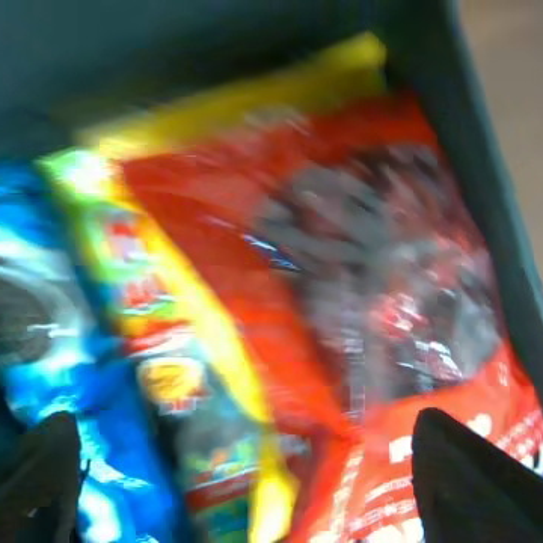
Relative to my fingers, the red snack bag at column 323, row 195 is on my right.
The vertical component of the red snack bag at column 323, row 195's offset from the gripper axis, in the wrist image, is 3 cm up.
Along where the gripper points, the separation between its tips and the red snack bag at column 323, row 195 is 6 cm.
